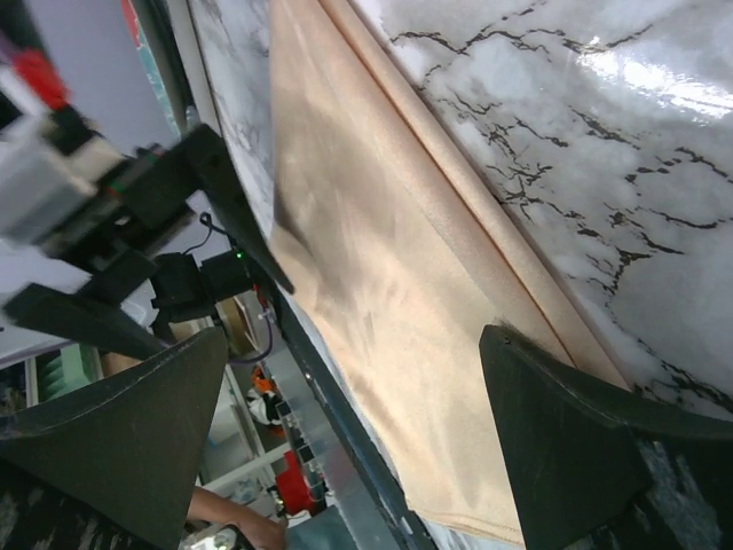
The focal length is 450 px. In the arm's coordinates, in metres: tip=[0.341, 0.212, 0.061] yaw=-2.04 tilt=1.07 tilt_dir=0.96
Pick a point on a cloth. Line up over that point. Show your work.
Cloth: at (397, 251)
Where the gripper would land: (453, 292)
Offset right in the image ≈ -0.037 m
Offset up in the image ≈ -0.007 m (measured parallel to the ground, though from here the point appears above the landing spot)
Image right, in the arm's axes = (cos(yaw), sin(yaw)) = (cos(-2.04), sin(-2.04)) = (-0.452, -0.892)
Image up, in the arm's axes = (-sin(yaw), cos(yaw)) = (0.892, -0.452)
Move = offset right × image right + offset up × image up = -0.037 × (-0.452, -0.892) + (-0.007) × (0.892, -0.452) = (0.010, 0.036) m
New position = tip + move = (0.341, 0.212) + (0.010, 0.036) = (0.351, 0.248) m
Length of the move = √(0.010² + 0.036²) = 0.037 m
Lined up before the move (within 0.02 m)? 0.037 ≥ 0.02, so no
